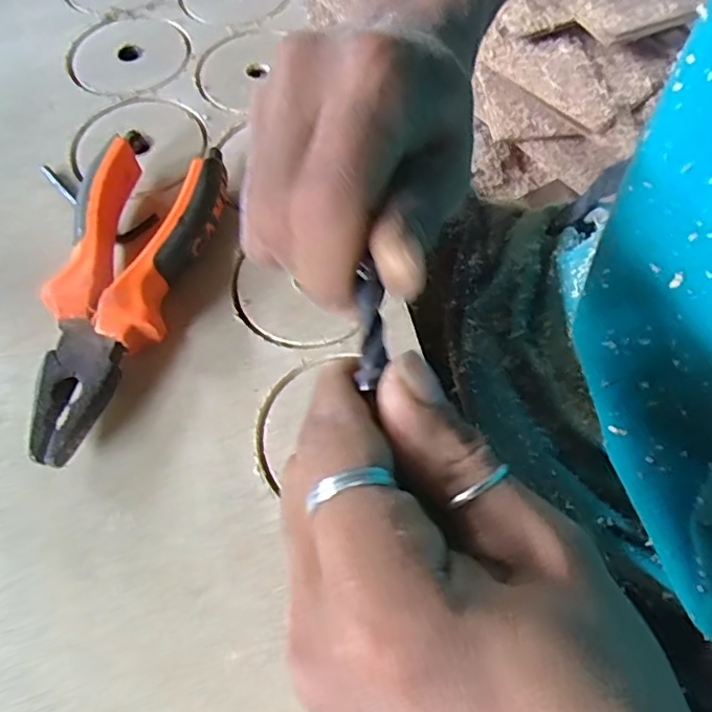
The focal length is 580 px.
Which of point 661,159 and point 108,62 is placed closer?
point 661,159

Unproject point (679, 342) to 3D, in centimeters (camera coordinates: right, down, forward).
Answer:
(12.6, -0.5, 22.6)

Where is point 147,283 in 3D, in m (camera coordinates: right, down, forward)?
(-0.082, -0.029, 0.229)

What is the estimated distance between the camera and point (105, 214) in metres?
0.244

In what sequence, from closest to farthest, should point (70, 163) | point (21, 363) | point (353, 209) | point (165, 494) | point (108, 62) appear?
point (353, 209) → point (165, 494) → point (21, 363) → point (70, 163) → point (108, 62)

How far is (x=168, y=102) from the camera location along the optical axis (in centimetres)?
30.4

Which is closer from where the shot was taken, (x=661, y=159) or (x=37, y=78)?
(x=661, y=159)

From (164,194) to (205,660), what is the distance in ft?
0.661

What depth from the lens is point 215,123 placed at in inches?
11.65

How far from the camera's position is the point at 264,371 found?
233 mm

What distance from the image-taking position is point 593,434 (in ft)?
0.907

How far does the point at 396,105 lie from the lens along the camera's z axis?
0.503ft

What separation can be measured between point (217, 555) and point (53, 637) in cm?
5.7

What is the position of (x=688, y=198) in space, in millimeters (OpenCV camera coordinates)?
(122, -58, 213)

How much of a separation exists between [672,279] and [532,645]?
0.560 ft

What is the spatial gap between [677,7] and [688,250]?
2.451 feet

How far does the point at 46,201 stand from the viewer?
0.909 feet

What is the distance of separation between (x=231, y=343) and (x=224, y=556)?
0.083 metres

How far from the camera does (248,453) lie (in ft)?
0.712

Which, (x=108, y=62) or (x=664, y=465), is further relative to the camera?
(x=108, y=62)

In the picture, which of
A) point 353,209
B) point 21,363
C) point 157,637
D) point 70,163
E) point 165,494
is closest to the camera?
point 353,209

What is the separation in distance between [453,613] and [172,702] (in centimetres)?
12.3

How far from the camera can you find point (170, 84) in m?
0.310
